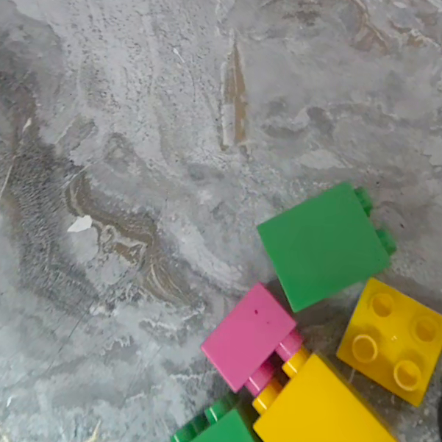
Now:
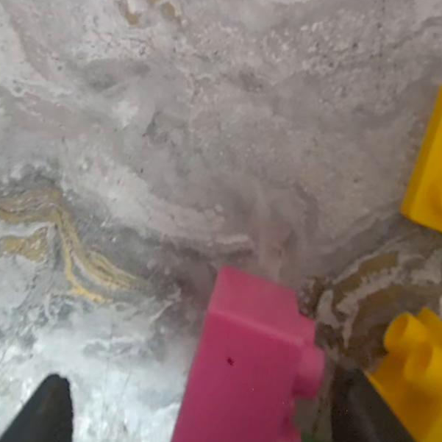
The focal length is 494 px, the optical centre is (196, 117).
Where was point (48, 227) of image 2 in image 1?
[142, 245]
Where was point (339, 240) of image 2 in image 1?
[302, 310]
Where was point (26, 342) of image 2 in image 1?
[109, 307]
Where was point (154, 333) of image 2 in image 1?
[182, 327]
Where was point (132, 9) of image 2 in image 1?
[224, 142]
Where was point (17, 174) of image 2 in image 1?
[135, 210]
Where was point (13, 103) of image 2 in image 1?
[146, 171]
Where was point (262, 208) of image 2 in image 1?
[263, 276]
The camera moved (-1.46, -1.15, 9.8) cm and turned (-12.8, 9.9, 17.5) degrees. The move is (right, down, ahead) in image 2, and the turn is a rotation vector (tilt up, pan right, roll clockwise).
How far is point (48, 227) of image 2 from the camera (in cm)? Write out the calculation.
In image 1: (142, 245)
Lens distortion: small, but non-square pixels can throw off triangulation
Depth by eye: about 13.3 cm
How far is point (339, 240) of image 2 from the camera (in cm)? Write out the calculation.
In image 1: (302, 310)
Lens distortion: small, but non-square pixels can throw off triangulation
Depth by eye: about 12.2 cm
